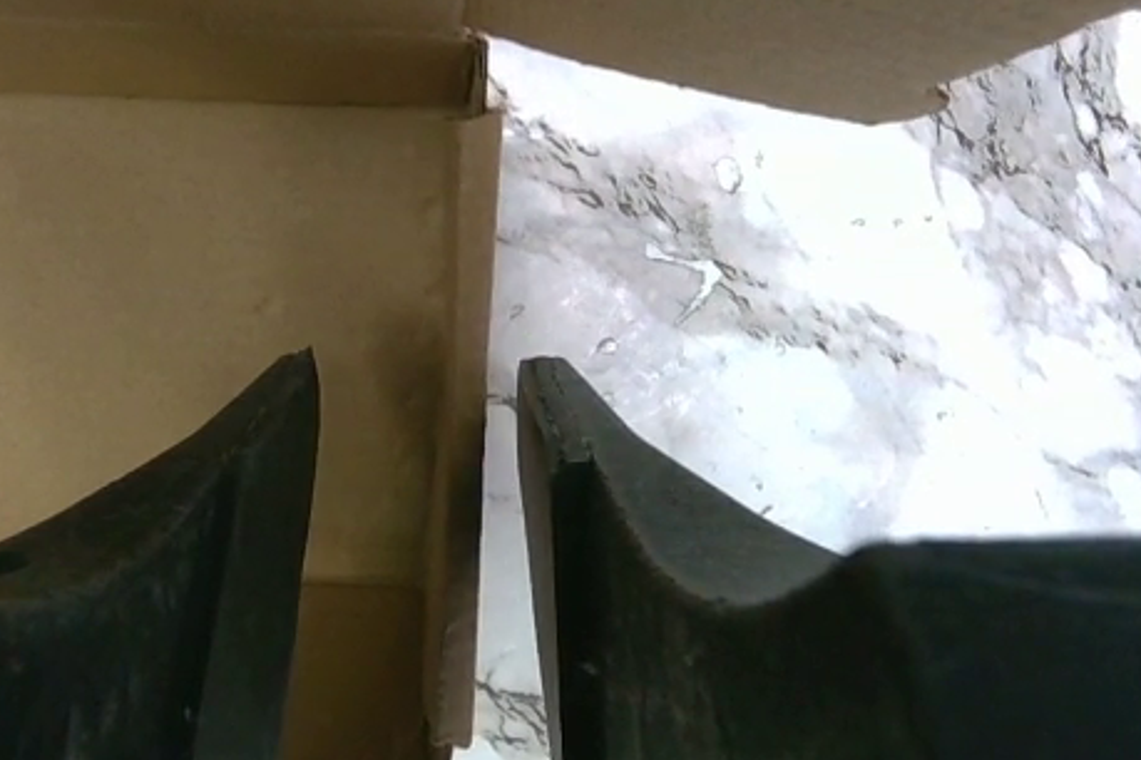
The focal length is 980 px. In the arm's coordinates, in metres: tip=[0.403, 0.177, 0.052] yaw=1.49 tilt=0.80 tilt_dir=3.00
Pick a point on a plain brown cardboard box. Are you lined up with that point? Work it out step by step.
Plain brown cardboard box: pixel (73, 100)
Going straight down, the gripper lands at: (411, 338)
Error right in the image ≈ -0.060 m
Error up in the image ≈ 0.042 m
Image right, in the arm's axes = (cos(yaw), sin(yaw)) = (cos(1.49), sin(1.49)) = (0.081, 0.997)
Image up, in the arm's axes = (-sin(yaw), cos(yaw)) = (-0.997, 0.081)
Move = error right × image right + error up × image up = -0.060 × (0.081, 0.997) + 0.042 × (-0.997, 0.081) = (-0.047, -0.056) m
Goal = tip + move = (0.403, 0.177) + (-0.047, -0.056) = (0.356, 0.121) m
Distance to move = √((-0.047)² + (-0.056)²) = 0.073 m
Lined up (within 0.02 m)? 0.073 ≥ 0.02, so no
